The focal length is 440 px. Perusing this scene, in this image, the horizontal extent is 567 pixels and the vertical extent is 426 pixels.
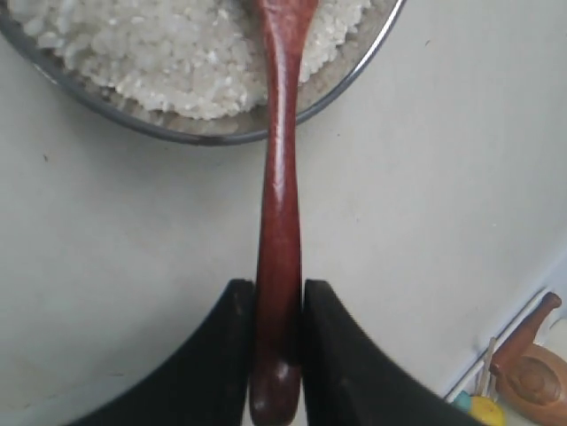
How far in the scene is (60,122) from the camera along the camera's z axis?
0.164m

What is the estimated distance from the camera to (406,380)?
0.240 feet

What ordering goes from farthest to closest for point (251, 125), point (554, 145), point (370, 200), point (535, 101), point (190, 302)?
point (554, 145) > point (535, 101) > point (370, 200) > point (190, 302) > point (251, 125)

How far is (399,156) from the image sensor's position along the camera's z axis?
304 millimetres

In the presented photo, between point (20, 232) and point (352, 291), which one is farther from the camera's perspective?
point (352, 291)

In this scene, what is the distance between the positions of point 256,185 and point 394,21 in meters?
0.112

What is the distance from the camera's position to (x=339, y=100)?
248 millimetres

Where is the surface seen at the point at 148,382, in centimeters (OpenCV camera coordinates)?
(-2.1, 3.0, 7.0)

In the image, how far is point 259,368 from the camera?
10.4cm

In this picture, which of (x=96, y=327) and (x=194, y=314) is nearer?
(x=96, y=327)

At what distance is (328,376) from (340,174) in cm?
20.6

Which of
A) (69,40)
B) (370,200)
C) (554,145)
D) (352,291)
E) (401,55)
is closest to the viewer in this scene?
(69,40)

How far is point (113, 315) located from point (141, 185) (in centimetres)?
6.9

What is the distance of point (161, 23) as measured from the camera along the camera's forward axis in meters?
0.117

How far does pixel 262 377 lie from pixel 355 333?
0.029 meters

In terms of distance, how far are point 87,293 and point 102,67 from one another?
0.403ft

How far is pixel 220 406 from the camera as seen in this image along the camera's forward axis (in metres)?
0.063

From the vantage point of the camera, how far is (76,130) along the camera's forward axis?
0.169 meters

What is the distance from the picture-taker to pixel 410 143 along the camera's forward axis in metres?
0.306

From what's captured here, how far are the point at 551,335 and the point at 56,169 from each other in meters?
0.826

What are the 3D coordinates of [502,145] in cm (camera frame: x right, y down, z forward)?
(19.6, -4.3, 39.2)

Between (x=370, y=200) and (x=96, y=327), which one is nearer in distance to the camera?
(x=96, y=327)

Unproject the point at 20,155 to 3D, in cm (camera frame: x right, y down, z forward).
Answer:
(-9.6, -1.4, 16.1)
